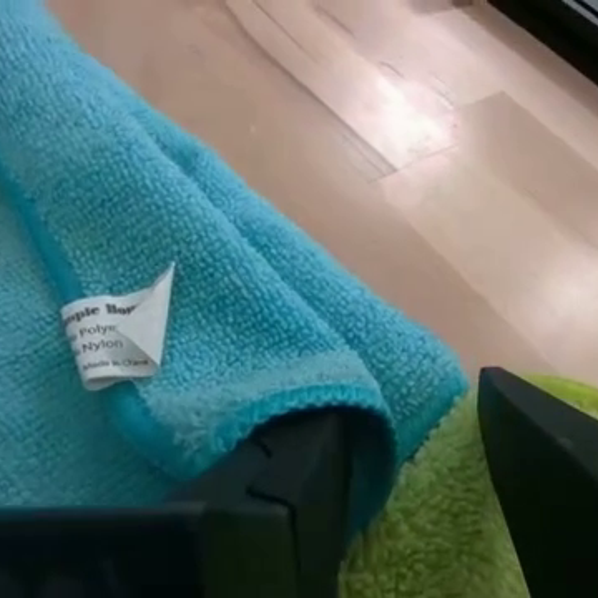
How should I move, left or right, to get my gripper in line with the white label? Return JSON. Answer: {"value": "left"}
How far do the fingertips need to slide left or right to match up with the light blue microfiber towel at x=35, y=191? Measure in centimetres. Return JSON. Count left as positive. Answer: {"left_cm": 8.0}
What's the approach distance from the fingertips to the light blue microfiber towel? Measure in centimetres. Return JSON. Answer: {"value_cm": 1.3}
